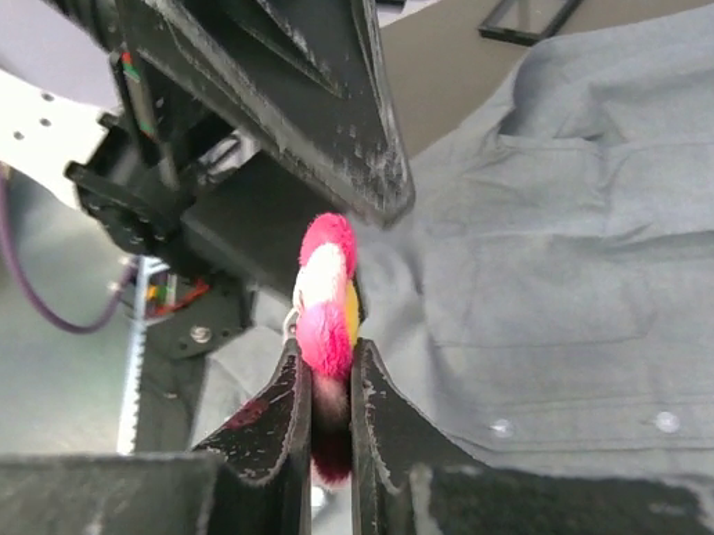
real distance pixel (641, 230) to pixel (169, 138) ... 29.1 cm
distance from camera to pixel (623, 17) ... 46.0 cm
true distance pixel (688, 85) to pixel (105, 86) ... 64.2 cm
